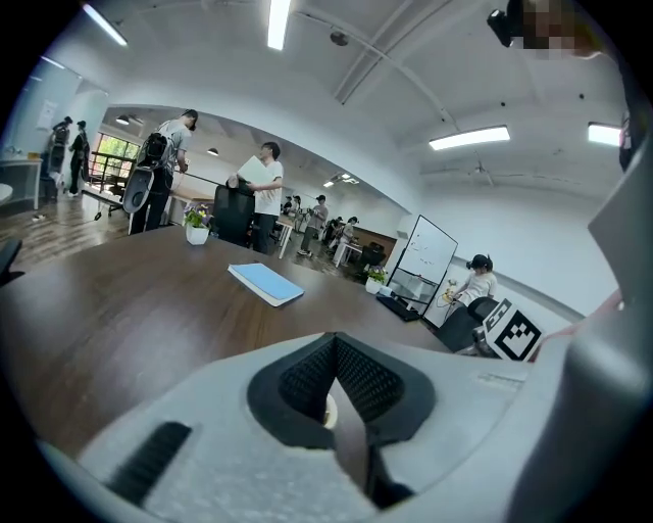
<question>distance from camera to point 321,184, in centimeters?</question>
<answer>491.5 cm</answer>
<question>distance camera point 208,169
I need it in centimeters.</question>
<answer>326.7 cm</answer>
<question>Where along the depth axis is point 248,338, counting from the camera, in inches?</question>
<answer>9.5 in</answer>
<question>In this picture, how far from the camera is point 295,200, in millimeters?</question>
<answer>4837 mm</answer>
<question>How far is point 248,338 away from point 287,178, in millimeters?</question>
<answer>5223 mm</answer>
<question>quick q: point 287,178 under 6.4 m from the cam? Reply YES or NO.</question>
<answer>YES</answer>
